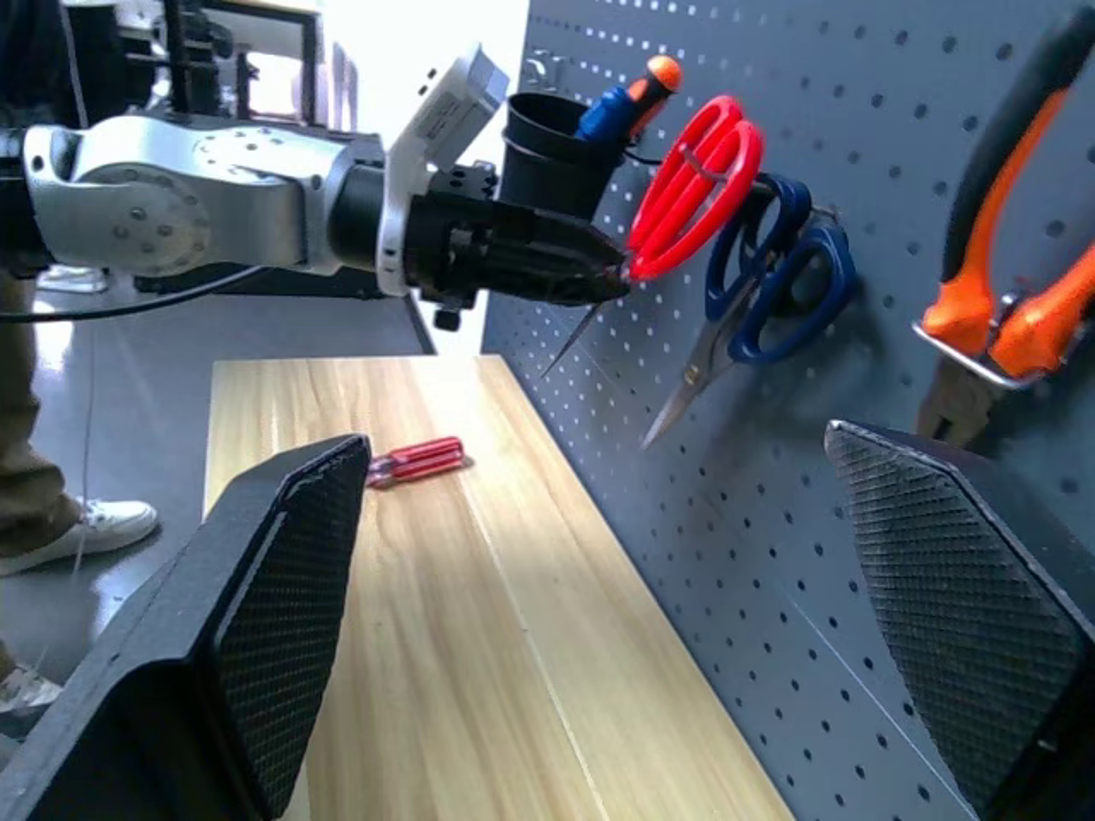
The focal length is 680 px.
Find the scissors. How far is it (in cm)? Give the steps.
Location: (721, 146)
Edges: (647, 279), (742, 113)
Size in the image = √((742 - 647)² + (279 - 113)²) = 191 px
True size ≈ 8.0 cm
Distance = focal length · true size / size in the image = 680 · 8.0 / 191 = 28.5 cm
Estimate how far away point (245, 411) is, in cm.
58.1
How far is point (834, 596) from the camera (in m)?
0.320
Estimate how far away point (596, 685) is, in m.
0.396
